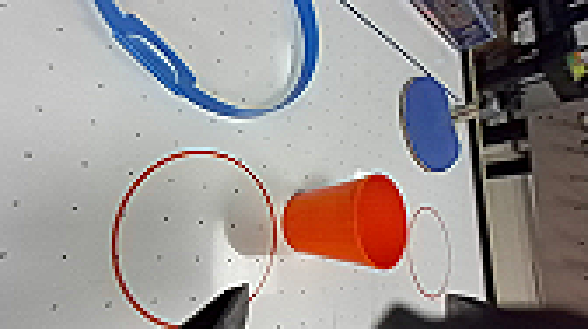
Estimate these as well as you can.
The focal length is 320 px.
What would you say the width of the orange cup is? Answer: 5.4 centimetres
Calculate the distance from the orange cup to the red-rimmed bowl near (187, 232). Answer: 10.7 centimetres
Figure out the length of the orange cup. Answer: 9.6 centimetres
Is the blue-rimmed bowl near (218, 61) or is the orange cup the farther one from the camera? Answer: the blue-rimmed bowl
